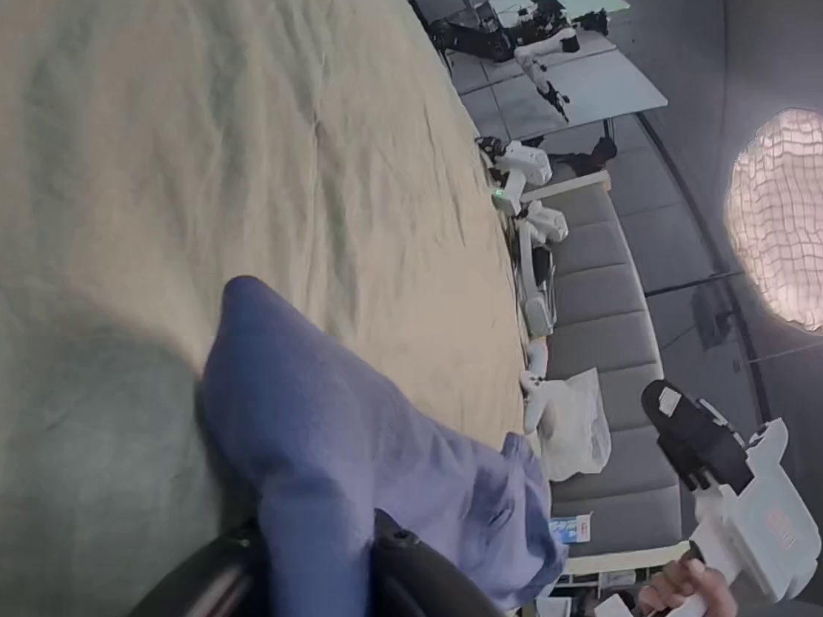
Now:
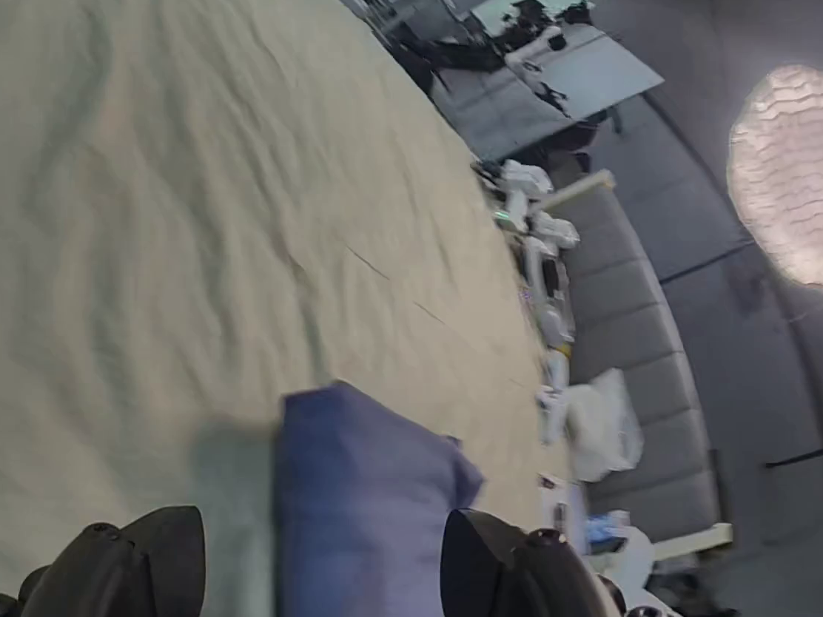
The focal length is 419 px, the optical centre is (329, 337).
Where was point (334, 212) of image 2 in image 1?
[363, 101]
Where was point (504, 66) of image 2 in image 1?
[512, 58]
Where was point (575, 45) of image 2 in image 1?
[586, 52]
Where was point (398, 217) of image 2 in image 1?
[419, 143]
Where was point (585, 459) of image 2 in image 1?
[555, 457]
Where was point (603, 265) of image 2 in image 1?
[590, 265]
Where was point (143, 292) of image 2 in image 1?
[119, 58]
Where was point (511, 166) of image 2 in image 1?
[514, 146]
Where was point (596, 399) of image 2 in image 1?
[571, 396]
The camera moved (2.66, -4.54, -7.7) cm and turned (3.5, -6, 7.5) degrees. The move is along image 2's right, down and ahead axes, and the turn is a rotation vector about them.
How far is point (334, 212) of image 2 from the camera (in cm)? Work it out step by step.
Match in image 1: (363, 101)
Lens distortion: too large to triangulate
Depth ≈ 34.4 cm
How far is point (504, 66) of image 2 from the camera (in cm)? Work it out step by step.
Match in image 1: (512, 58)
Lens distortion: too large to triangulate
Depth ≈ 222.7 cm
